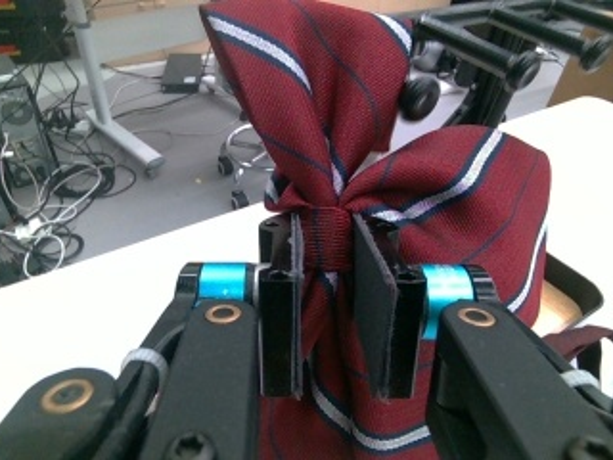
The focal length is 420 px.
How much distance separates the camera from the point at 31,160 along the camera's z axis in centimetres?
131.8

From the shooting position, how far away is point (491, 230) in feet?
0.313

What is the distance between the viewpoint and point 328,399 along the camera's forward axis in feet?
0.319

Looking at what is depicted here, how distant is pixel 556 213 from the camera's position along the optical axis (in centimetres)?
40.0

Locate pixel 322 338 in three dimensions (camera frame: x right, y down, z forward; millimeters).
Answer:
(4, 26, 98)

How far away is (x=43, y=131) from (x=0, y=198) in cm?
27.8

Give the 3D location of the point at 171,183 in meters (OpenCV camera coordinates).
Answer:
(-0.483, -0.167, 1.459)

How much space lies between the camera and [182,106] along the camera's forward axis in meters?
1.898

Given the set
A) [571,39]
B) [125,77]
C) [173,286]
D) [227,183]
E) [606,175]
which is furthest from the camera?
[125,77]

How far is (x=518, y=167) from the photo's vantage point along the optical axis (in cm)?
9.7

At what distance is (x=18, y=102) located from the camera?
3.990 feet

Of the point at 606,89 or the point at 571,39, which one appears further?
the point at 606,89

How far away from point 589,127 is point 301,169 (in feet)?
1.998

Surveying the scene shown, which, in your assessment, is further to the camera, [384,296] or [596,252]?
[596,252]

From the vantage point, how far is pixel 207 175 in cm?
150.8

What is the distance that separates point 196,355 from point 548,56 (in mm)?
3416

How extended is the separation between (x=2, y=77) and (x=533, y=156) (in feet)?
5.120

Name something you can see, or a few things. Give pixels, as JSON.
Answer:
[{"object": "striped bow tie", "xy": [414, 192]}]
